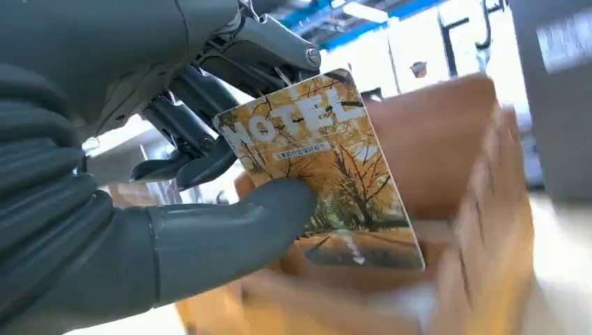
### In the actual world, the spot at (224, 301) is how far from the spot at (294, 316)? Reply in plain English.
It comes to 6.6 centimeters.

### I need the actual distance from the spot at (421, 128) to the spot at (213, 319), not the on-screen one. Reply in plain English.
It's about 18.9 centimeters.

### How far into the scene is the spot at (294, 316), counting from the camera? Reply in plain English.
Roughly 12.6 centimeters.

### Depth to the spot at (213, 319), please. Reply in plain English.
It's 19.2 centimeters away.

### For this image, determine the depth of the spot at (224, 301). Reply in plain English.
The spot at (224, 301) sits about 17.5 centimeters away.

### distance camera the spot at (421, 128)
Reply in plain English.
It's about 21.0 centimeters away.

